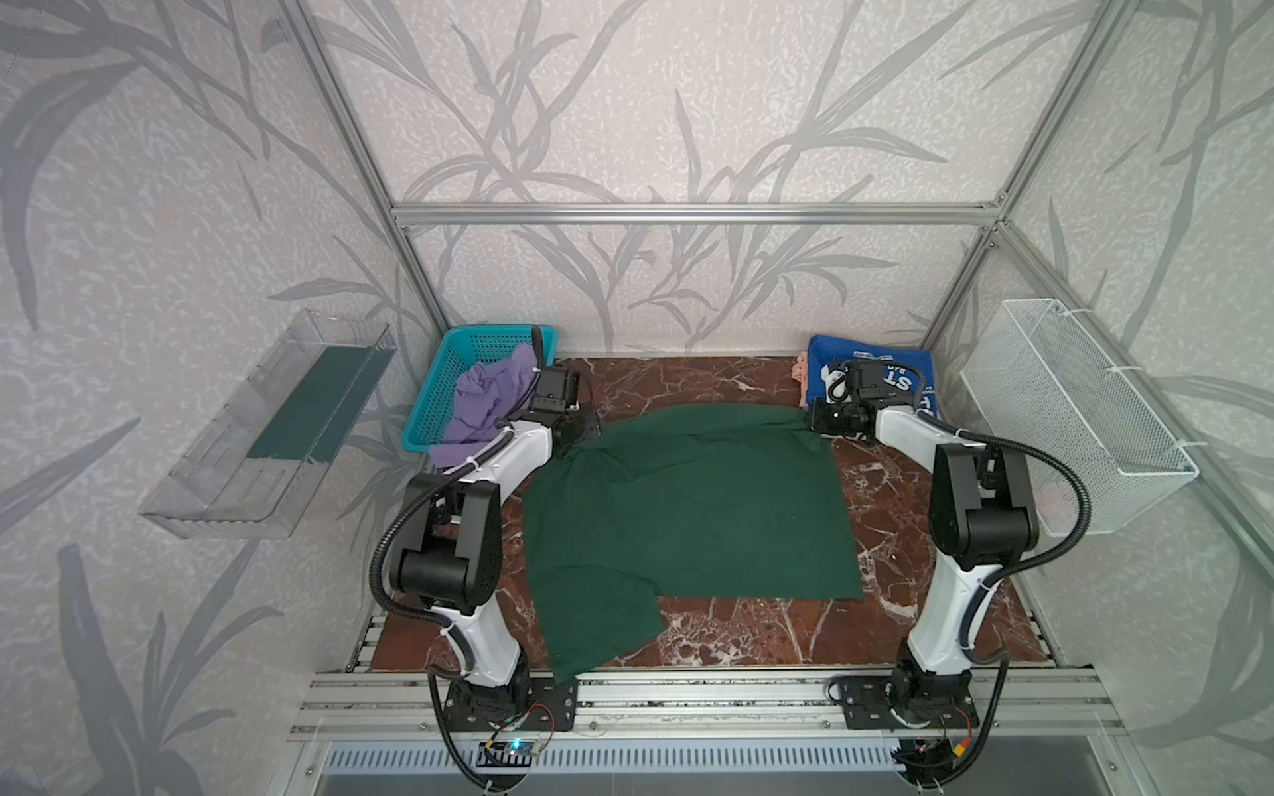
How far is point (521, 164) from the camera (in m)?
0.921
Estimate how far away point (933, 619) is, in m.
0.620
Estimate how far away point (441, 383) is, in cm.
109.1
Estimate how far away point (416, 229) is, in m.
1.013
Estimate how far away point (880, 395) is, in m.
0.826
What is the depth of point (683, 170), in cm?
93.4
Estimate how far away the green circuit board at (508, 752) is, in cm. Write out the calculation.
Endpoints: (478, 752), (538, 752)
Physical span ≈ 8.8 cm
Span in pixels = 538 - 478 = 60 px
Focal length ≈ 490 px
Depth = focal length · physical span / span in pixels = 490 · 8.8 / 60 = 71.9 cm
